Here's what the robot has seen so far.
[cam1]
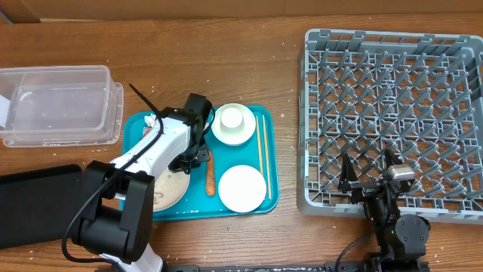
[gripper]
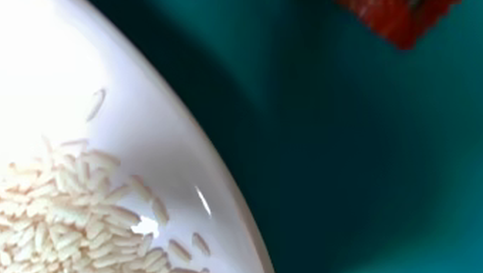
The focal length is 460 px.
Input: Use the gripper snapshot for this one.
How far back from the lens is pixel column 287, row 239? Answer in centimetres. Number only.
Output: 9.6
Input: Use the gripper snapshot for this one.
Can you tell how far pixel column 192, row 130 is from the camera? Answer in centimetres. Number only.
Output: 8.9
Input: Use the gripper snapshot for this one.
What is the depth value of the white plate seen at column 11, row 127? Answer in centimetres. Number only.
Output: 9.5
